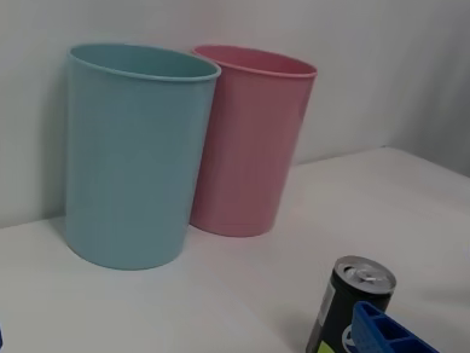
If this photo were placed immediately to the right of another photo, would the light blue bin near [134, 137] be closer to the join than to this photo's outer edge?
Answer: Yes.
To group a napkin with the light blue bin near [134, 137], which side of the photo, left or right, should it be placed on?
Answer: Left.
